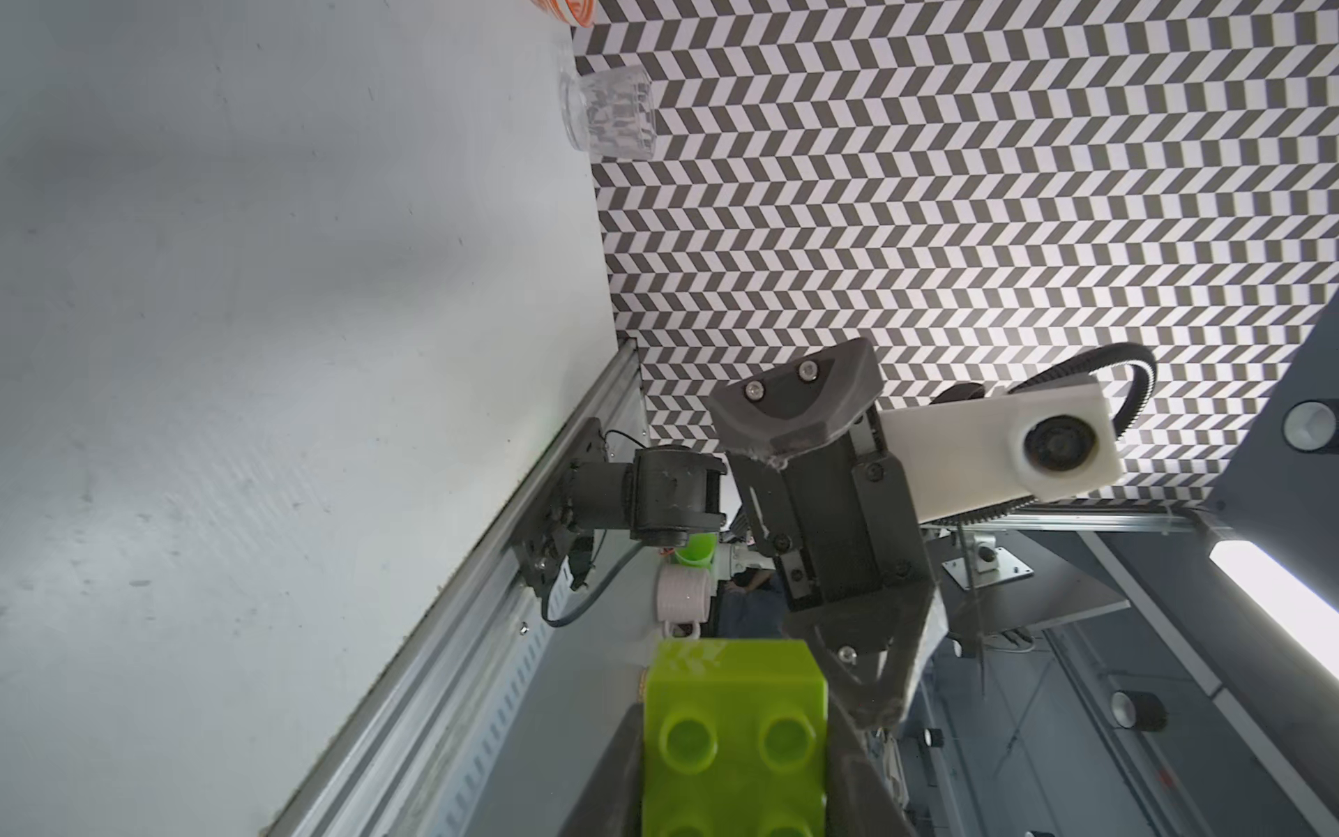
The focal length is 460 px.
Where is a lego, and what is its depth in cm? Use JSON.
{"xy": [736, 695], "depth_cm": 7.5}
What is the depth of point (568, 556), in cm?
49.1
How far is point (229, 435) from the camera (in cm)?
18.0
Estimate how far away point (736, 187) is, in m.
0.594
